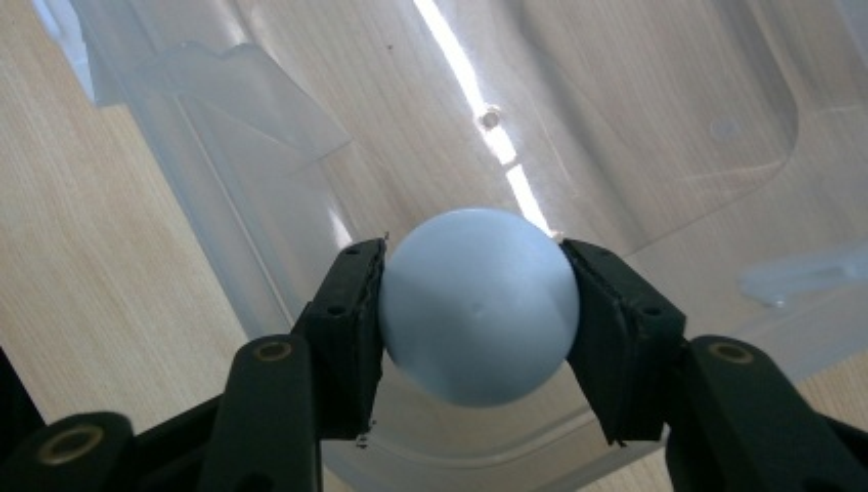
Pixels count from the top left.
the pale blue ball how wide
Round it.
Maybe 4 cm.

